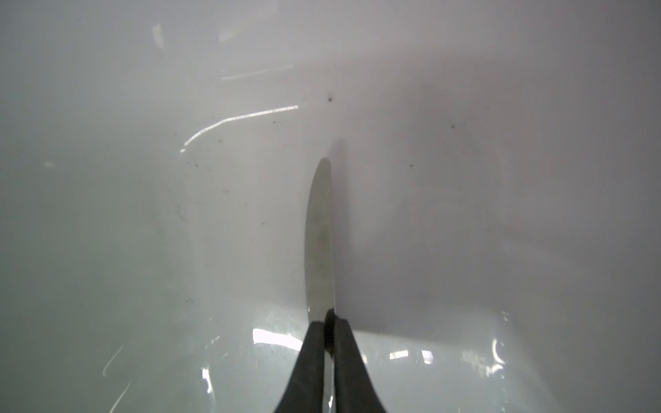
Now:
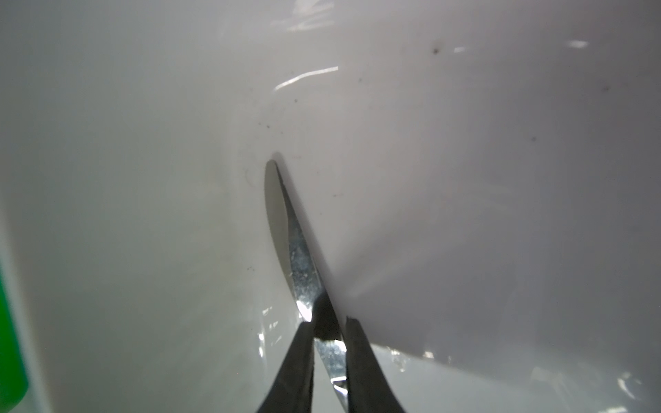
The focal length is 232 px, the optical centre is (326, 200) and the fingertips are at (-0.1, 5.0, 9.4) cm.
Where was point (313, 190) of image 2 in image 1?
[243, 220]
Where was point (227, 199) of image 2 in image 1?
[162, 236]
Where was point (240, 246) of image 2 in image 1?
[179, 280]
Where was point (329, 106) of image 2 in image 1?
[250, 146]
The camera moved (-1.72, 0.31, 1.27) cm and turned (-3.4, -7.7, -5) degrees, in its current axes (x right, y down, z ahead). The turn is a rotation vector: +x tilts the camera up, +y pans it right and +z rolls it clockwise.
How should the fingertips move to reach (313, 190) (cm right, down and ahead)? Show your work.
Match in image 1: (243, 220)
Lens distortion: small
Corrected for the turn = (243, 220) rotated by (3.4, 7.7, 5) degrees = (276, 200)
Shift in x = 276 - 313 = -37 px
Pixels from centre = 276 - 326 = -50 px
Depth = (focal length * move right - pixels from centre * move ahead) / shift = (232 * (-1.72) - (-50) * 1.27) / (-37) = (-399.04 - (-63.5)) / (-37) = -335.54 / (-37) = 9.1 cm
Right of the camera = (x - centre x) * depth / focal length = (313 - 326) * 9.1 / 232 = -0.5 cm
Down from the camera = (y - centre y) * depth / focal length = (190 - 200) * 9.1 / 232 = -0.4 cm
Offset = (right, down, depth) - fingertips = (-0.5, -0.4, 9.1) - (-0.1, 5.0, 9.4) = (-0.4, -5.4, -0.3) cm
Is that point where the fingertips would close? no
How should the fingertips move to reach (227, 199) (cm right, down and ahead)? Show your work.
Match in image 1: (162, 236)
Lens distortion: small
Corrected for the turn = (162, 236) rotated by (3.4, 7.7, 5) degrees = (204, 208)
Shift in x = 204 - 227 = -23 px
Pixels from centre = 204 - 326 = -122 px
Depth = (focal length * move right - pixels from centre * move ahead) / shift = (232 * (-1.72) - (-122) * 1.27) / (-23) = (-399.04 - (-154.94)) / (-23) = -244.1 / (-23) = 10.6 cm
Right of the camera = (x - centre x) * depth / focal length = (227 - 326) * 10.6 / 232 = -4.5 cm
Down from the camera = (y - centre y) * depth / focal length = (199 - 200) * 10.6 / 232 = 0.0 cm
Offset = (right, down, depth) - fingertips = (-4.5, 0.0, 10.6) - (-0.1, 5.0, 9.4) = (-4.4, -5.0, 1.2) cm
Is that point where the fingertips would close? no
